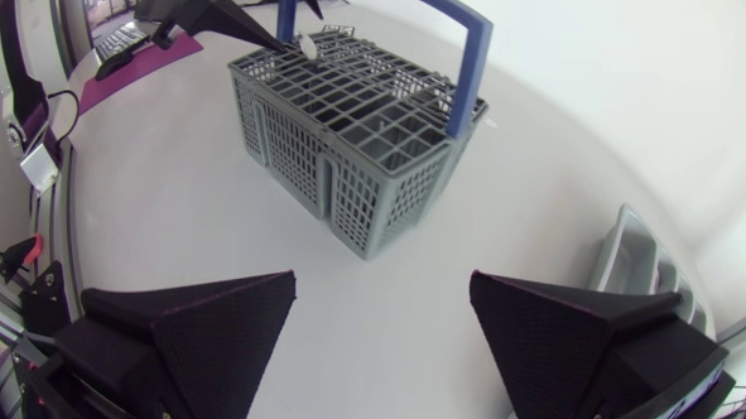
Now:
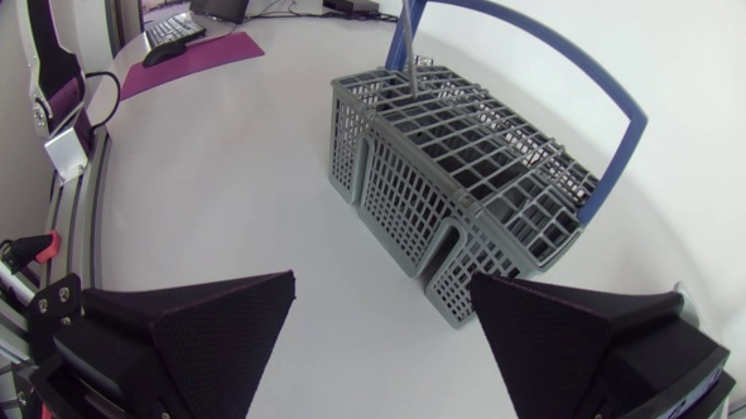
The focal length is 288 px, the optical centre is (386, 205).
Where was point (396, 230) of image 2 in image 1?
[297, 179]
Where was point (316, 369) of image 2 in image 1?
hidden
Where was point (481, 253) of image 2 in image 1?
[350, 177]
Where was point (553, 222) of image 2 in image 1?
[414, 138]
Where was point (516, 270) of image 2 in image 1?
[377, 184]
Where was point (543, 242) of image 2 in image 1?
[400, 156]
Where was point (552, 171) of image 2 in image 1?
[428, 98]
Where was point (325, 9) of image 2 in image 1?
out of view
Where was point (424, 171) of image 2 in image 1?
[301, 117]
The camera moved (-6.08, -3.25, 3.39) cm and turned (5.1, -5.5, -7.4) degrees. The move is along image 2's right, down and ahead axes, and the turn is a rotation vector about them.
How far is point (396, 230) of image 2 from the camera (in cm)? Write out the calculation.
Same point in image 1: (297, 179)
Lens distortion: small
Without the rotation = (297, 179) rotated by (-5.1, 5.5, 7.4) degrees = (329, 196)
Disparity in x = 329 - 396 = -67 px
Pixels from centre = 329 - 386 = -57 px
Depth = (focal length × move right - pixels from centre × move ahead) / disparity = (288 × (-6.08) - (-57) × 3.39) / (-67) = (-1751.04 - (-193.23)) / (-67) = -1557.81 / (-67) = 23.3 cm
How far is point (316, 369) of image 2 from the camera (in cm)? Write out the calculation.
Same point in image 1: hidden, so can't triangulate
Estimated depth ≈ 18.6 cm
